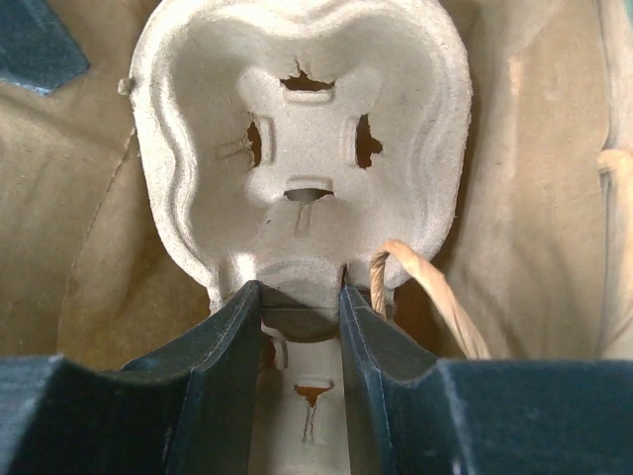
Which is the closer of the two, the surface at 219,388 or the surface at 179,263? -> surface at 219,388
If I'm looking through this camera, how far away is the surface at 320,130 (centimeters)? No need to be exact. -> 16
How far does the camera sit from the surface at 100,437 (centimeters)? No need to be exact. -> 4
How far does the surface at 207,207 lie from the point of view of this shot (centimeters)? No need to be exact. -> 15
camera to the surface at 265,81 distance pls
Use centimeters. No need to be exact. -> 15
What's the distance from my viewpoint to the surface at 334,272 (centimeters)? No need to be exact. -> 14
